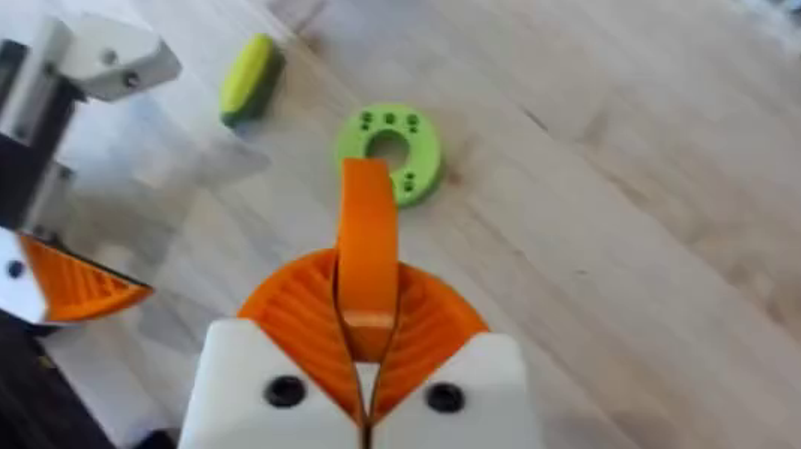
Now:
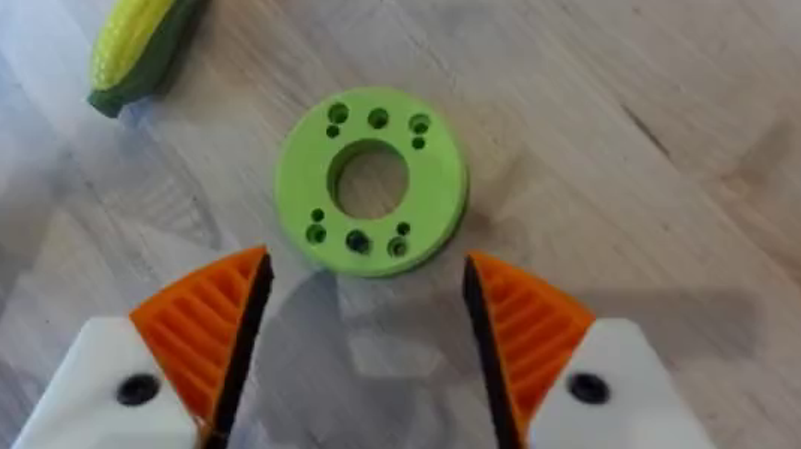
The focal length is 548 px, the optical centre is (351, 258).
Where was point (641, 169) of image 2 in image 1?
[535, 138]
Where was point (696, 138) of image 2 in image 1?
[562, 119]
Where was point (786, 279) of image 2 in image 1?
[616, 187]
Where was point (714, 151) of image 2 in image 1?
[572, 125]
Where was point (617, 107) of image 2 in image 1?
[519, 106]
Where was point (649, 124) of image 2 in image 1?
[537, 114]
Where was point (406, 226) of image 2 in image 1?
[411, 174]
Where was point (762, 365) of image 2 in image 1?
[608, 233]
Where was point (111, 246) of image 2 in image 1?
[233, 206]
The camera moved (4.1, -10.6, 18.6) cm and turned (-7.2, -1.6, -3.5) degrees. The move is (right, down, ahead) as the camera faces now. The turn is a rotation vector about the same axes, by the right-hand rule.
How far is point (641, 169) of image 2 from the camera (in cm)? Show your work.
Match in image 1: (535, 138)
Lens distortion: small
With the camera's turn undone = (535, 138) rotated by (7.2, 1.6, 3.5) degrees = (569, 74)
Shift in y = 74 − 169 = -95 px
Pixels from centre = 74 − 258 = -184 px
Depth = (focal length × move down − pixels from centre × move ahead) ÷ shift = (548 × (-10.6) − (-184) × 18.6) ÷ (-95) = (-5808.8 − (-3422.4)) ÷ (-95) = -2386.4 ÷ (-95) = 25.1 cm
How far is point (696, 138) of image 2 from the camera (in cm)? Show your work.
Match in image 1: (562, 119)
Lens distortion: small
With the camera's turn undone = (562, 119) rotated by (7.2, 1.6, 3.5) degrees = (599, 55)
Shift in x = 599 − 696 = -97 px
Pixels from centre = 599 − 351 = 248 px
Depth = (focal length × move right − pixels from centre × move ahead) ÷ shift = (548 × 4.1 − 248 × 18.6) ÷ (-97) = (2246.8 − 4612.8) ÷ (-97) = -2366 ÷ (-97) = 24.4 cm
